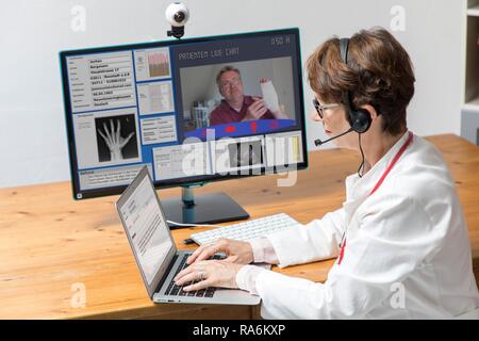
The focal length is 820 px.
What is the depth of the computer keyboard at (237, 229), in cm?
210.5
